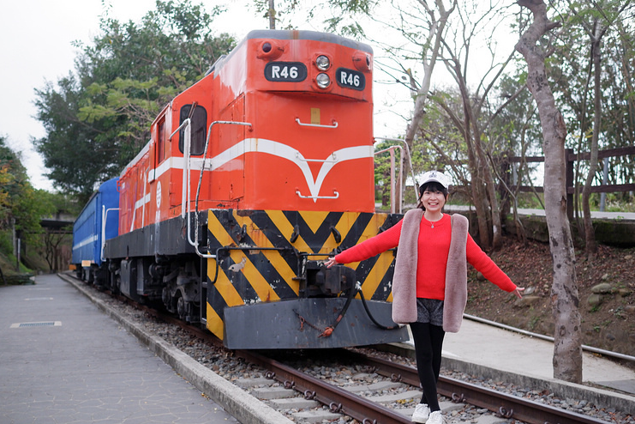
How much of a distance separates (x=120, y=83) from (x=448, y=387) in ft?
52.3

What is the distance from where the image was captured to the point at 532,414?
4.10 m

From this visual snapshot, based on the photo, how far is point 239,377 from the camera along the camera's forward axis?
18.9 feet

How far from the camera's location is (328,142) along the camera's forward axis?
6547mm

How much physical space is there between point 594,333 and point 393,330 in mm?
3276

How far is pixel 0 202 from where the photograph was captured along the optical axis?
80.3 feet

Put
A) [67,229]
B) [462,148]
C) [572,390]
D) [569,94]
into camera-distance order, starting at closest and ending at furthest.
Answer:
[572,390] → [569,94] → [462,148] → [67,229]

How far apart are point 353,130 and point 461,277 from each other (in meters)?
3.30

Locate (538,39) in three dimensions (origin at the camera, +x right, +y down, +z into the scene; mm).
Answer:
(2293, -1791, 6136)

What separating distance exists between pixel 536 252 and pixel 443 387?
22.1 ft

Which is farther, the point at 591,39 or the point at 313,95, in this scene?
the point at 591,39

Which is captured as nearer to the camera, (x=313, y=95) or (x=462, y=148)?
(x=313, y=95)

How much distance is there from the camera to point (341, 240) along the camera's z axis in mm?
6215

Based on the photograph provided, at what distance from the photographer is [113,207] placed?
51.1 feet

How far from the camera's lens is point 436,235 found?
3819 mm

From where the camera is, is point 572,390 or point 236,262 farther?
point 236,262

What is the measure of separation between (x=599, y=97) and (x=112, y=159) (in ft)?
79.9

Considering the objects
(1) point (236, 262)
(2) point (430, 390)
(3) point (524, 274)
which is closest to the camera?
(2) point (430, 390)

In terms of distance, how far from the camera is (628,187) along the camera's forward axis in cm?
927

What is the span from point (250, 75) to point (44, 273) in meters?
59.1

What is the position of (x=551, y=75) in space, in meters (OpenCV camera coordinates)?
(5.55, -3.22, 14.05)

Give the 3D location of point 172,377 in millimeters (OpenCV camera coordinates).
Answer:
(-1458, 1661, 5955)

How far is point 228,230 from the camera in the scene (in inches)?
228
